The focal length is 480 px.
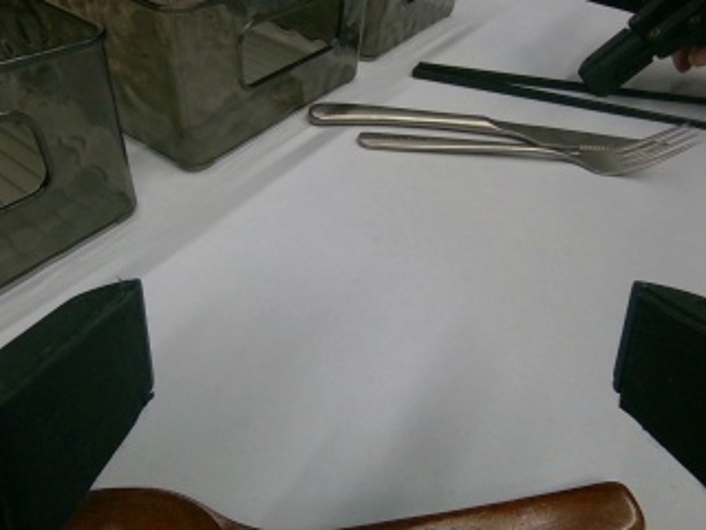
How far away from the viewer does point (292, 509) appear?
0.457ft

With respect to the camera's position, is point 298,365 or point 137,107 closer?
point 298,365

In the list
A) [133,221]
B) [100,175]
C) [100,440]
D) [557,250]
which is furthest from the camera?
[557,250]

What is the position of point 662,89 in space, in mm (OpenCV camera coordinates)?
(242, -137, 378)

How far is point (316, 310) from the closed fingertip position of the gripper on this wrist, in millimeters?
80

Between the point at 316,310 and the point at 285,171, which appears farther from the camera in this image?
the point at 285,171

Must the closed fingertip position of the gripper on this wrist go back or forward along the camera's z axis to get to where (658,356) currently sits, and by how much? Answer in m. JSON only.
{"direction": "back", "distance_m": 0.033}

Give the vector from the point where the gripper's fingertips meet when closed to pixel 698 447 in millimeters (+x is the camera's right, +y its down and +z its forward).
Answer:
(47, 21, -38)

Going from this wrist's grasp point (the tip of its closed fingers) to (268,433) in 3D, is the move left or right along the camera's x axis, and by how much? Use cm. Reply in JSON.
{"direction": "left", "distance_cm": 3.4}

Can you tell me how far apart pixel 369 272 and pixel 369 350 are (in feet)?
0.128

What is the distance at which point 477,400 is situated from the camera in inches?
6.79

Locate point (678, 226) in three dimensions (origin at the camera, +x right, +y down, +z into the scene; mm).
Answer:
(174, -21, 260)

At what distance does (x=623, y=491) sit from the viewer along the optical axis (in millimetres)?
150

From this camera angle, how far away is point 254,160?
250mm

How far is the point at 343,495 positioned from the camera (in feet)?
0.472

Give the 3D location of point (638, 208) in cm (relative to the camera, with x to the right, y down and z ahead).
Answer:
(15.7, -3.1, 26.7)

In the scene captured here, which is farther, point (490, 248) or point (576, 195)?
point (576, 195)

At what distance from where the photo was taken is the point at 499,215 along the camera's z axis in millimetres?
246

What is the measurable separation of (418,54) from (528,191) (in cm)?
16.7

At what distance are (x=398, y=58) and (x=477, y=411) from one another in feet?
0.916

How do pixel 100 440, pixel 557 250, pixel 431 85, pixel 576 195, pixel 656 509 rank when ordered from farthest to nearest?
1. pixel 431 85
2. pixel 576 195
3. pixel 557 250
4. pixel 656 509
5. pixel 100 440

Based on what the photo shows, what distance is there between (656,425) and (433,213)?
0.167m

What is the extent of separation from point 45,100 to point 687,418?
18.8 cm

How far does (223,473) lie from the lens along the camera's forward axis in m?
0.143

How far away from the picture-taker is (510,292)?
0.691 ft

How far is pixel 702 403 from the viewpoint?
7.4 cm

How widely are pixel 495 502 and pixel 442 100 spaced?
253mm
